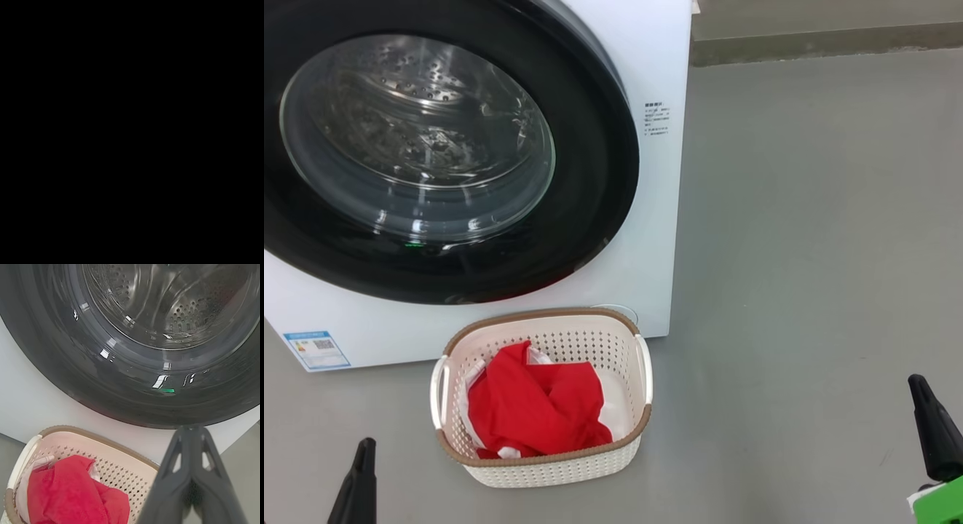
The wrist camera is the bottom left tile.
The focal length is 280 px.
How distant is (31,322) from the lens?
0.48m

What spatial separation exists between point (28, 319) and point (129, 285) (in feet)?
0.54

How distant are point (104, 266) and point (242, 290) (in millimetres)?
223

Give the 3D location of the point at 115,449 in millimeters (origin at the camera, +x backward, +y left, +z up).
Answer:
(-601, 29, -118)

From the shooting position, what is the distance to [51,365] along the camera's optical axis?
0.51m

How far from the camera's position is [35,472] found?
572mm

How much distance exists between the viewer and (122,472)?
2.053ft

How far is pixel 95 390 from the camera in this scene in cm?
51.9

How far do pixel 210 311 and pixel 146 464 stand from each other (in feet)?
1.13

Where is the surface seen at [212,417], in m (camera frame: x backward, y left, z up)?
(-0.490, -0.150, -0.044)

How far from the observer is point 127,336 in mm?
508

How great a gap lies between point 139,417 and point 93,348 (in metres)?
0.15

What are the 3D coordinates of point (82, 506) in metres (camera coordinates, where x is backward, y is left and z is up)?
(-0.490, 0.079, -0.193)

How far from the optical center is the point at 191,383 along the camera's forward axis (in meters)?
0.51

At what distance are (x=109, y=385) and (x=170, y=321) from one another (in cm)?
15.8

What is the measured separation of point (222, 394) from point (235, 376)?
4.0 centimetres

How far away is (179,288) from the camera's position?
472 mm

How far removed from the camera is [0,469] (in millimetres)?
589
